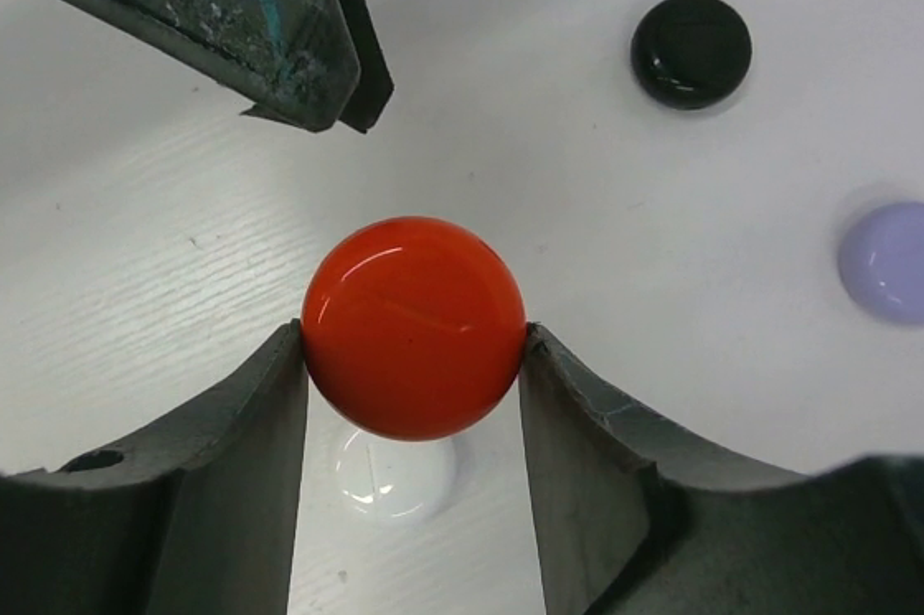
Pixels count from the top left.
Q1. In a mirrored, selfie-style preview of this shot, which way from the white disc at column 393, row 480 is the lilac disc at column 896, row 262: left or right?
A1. left

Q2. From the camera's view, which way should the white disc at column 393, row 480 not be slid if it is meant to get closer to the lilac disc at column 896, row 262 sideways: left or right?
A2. left

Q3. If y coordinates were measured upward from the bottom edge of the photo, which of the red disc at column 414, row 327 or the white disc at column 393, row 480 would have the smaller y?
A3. the white disc

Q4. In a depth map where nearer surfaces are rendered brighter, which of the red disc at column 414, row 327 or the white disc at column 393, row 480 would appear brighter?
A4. the red disc

